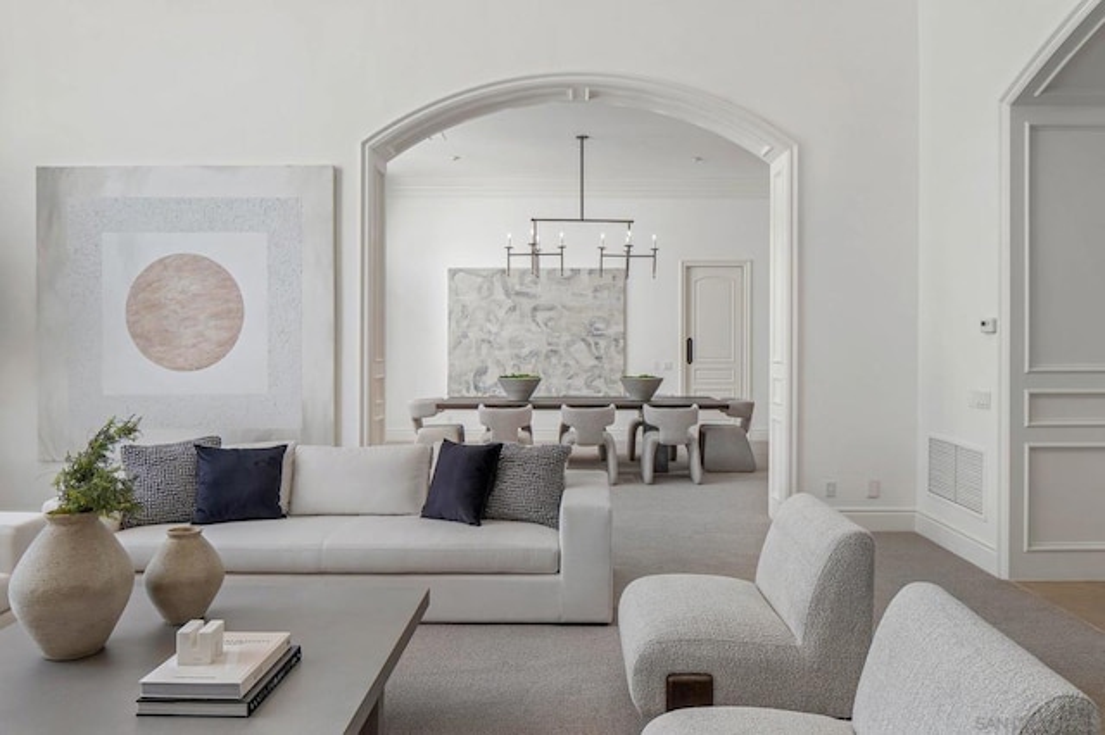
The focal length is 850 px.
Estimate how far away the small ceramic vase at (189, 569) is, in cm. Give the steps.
Edges: (180, 524), (180, 626)
True size ~ 30.0 cm
Size in the image = 626 - 524 = 102 px
Depth = focal length * true size / size in the image = 850 * 30.0 / 102 = 250.0 cm
